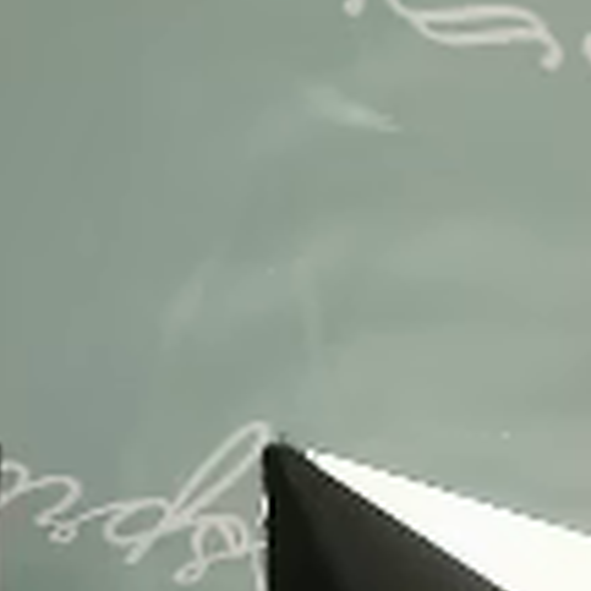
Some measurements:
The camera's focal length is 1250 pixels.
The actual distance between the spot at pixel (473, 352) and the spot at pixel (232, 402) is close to 4.8cm.
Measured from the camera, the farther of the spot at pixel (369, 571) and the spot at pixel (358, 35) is the spot at pixel (358, 35).
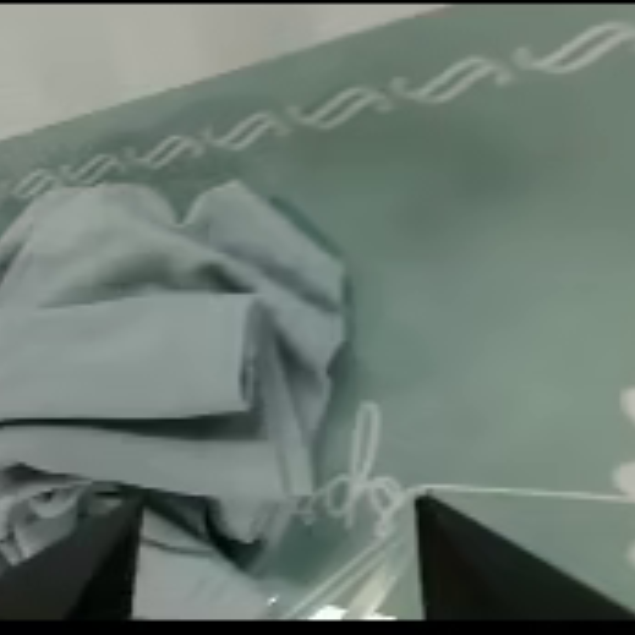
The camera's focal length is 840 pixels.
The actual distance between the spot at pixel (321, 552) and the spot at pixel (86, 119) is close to 16.9cm.
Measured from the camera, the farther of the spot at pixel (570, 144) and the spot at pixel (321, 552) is the spot at pixel (321, 552).
